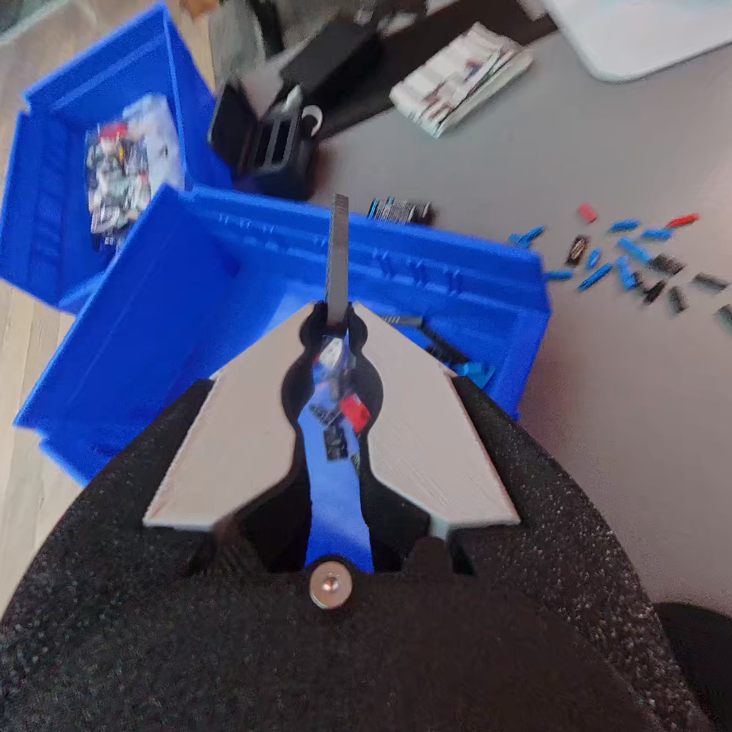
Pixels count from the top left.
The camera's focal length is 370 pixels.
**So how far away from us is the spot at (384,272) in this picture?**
I'd estimate 0.254 m.

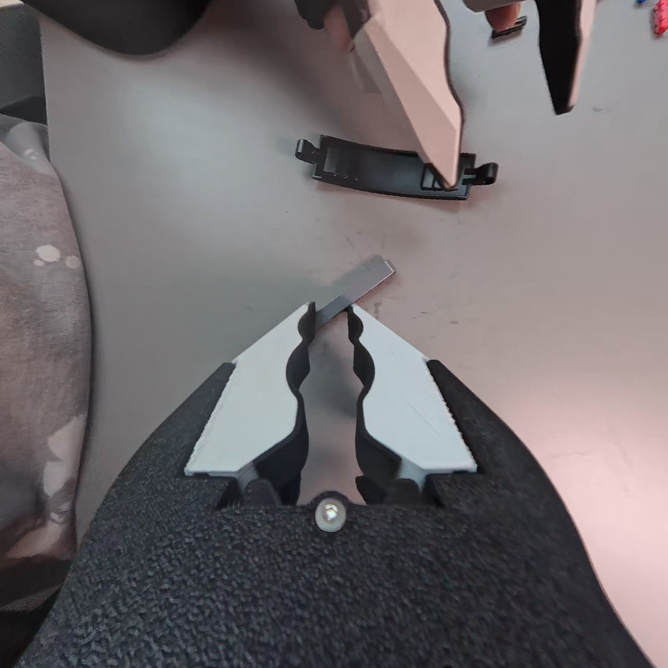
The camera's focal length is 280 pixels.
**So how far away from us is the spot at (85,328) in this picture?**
I'd estimate 0.165 m.

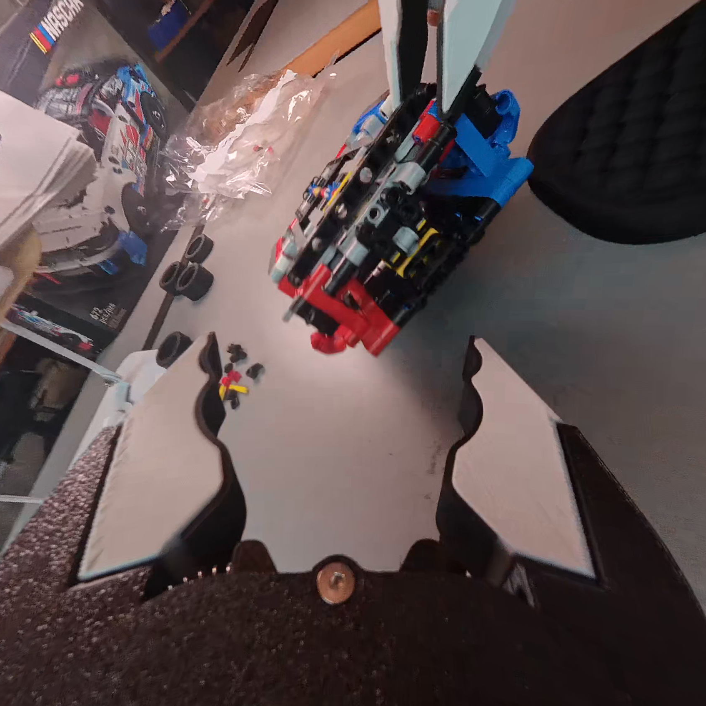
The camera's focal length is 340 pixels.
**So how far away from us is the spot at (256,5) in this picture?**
I'd estimate 0.936 m.

